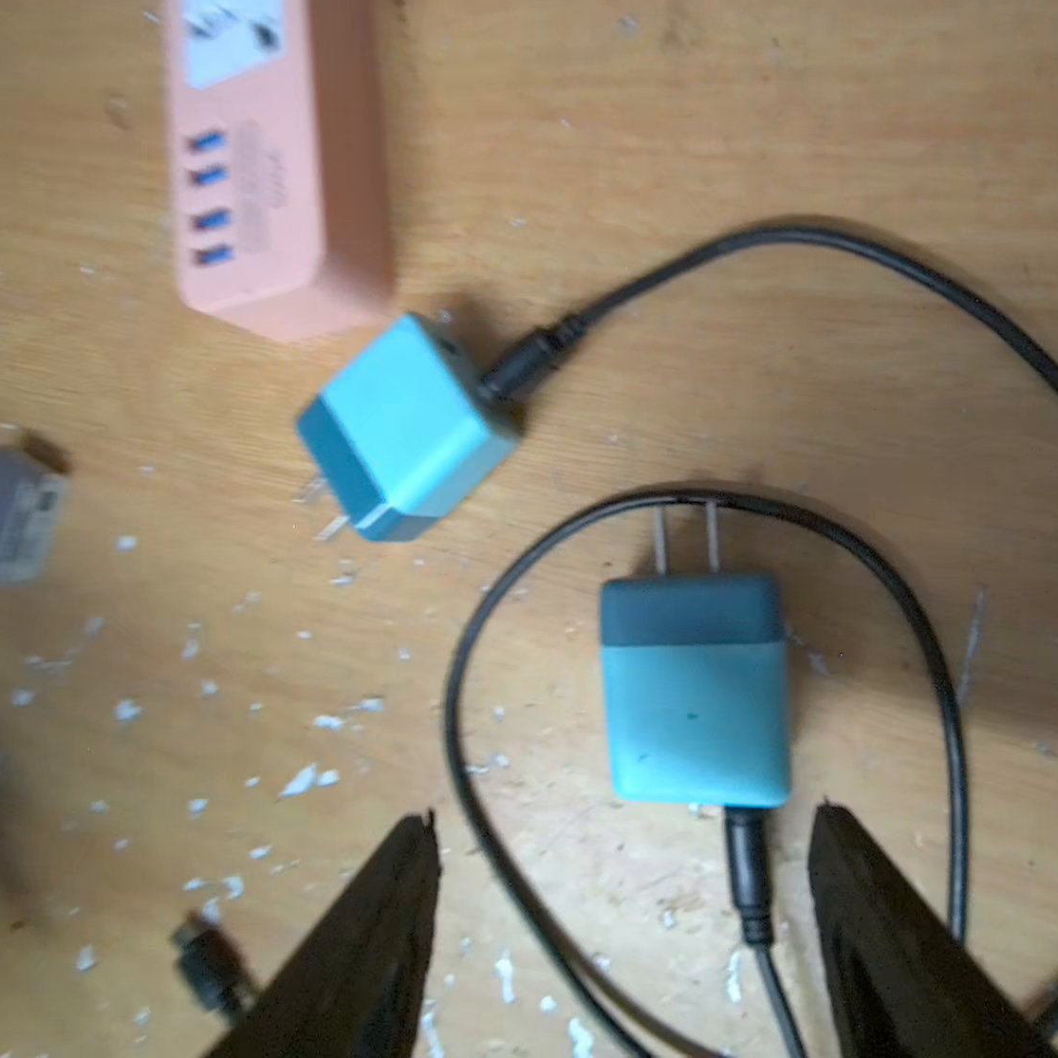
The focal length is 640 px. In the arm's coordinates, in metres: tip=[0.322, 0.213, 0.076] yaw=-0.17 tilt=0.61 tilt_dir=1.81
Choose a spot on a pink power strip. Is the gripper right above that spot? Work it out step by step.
Pink power strip: pixel (276, 162)
Going straight down, the gripper lands at: (662, 759)
Offset right in the image ~ -0.104 m
Offset up in the image ~ 0.135 m
Image right, in the arm's axes = (cos(yaw), sin(yaw)) = (cos(-0.17), sin(-0.17)) = (0.986, -0.169)
Image up, in the arm's axes = (-sin(yaw), cos(yaw)) = (0.169, 0.986)
Move = offset right * image right + offset up * image up = -0.104 * (0.986, -0.169) + 0.135 * (0.169, 0.986) = (-0.080, 0.151) m
Target = tip + move = (0.322, 0.213) + (-0.080, 0.151) = (0.242, 0.364) m
Length of the move = sqrt((-0.080)**2 + 0.151**2) = 0.171 m
Lined up (within 0.02 m)? 0.171 >= 0.02, so no
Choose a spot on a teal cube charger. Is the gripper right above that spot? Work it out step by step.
Teal cube charger: pixel (694, 633)
Going straight down, the gripper lands at: (662, 759)
Offset right in the image ~ 0.007 m
Offset up in the image ~ 0.025 m
Image right, in the arm's axes = (cos(yaw), sin(yaw)) = (cos(-0.17), sin(-0.17)) = (0.986, -0.169)
Image up, in the arm's axes = (-sin(yaw), cos(yaw)) = (0.169, 0.986)
Move = offset right * image right + offset up * image up = 0.007 * (0.986, -0.169) + 0.025 * (0.169, 0.986) = (0.011, 0.023) m
Target = tip + move = (0.322, 0.213) + (0.011, 0.023) = (0.333, 0.236) m
Length of the move = sqrt(0.011**2 + 0.023**2) = 0.025 m
Lined up (within 0.02 m)? 0.025 >= 0.02, so no
